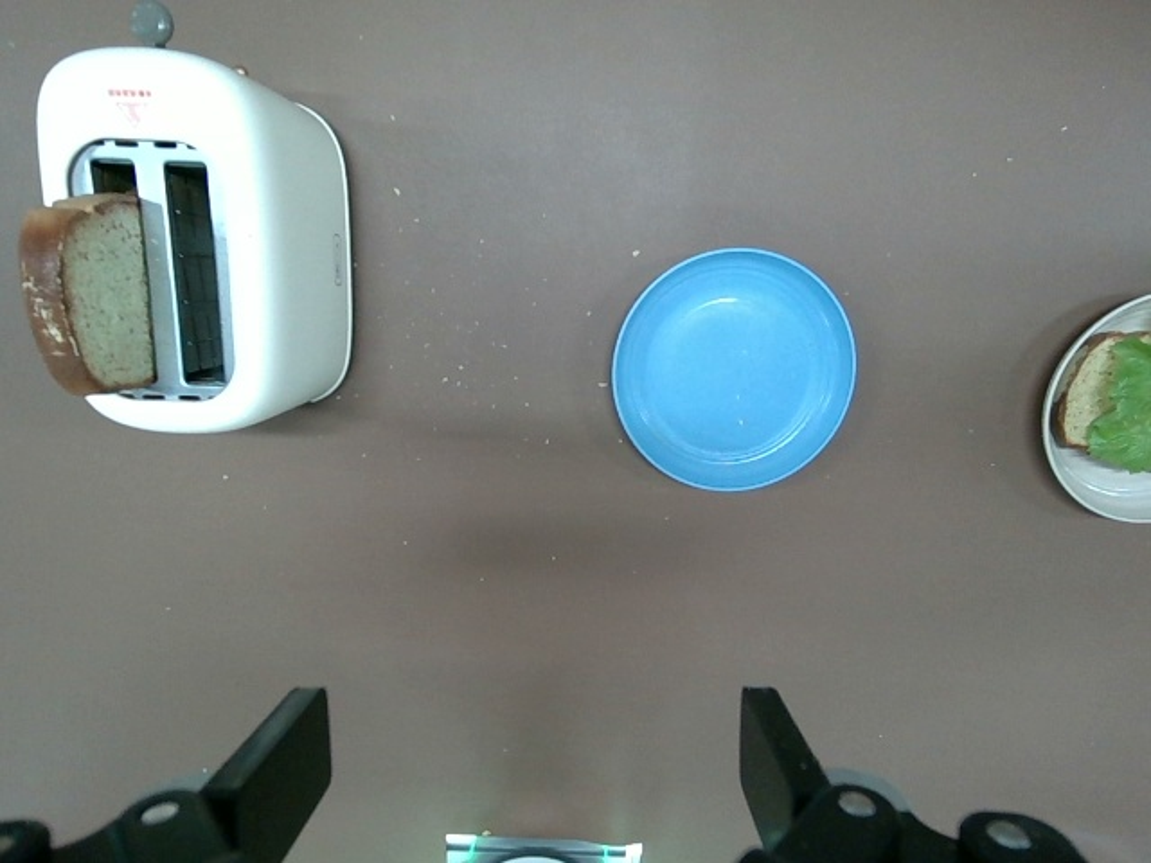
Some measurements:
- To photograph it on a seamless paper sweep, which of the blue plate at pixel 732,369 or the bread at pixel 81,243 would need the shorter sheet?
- The bread.
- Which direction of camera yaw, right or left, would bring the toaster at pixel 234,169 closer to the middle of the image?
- Left.
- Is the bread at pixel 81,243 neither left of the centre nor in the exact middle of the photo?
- No.
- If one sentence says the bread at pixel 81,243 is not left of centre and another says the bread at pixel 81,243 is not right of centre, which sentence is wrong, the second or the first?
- The first.
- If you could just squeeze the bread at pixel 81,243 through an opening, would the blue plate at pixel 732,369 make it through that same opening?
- No.
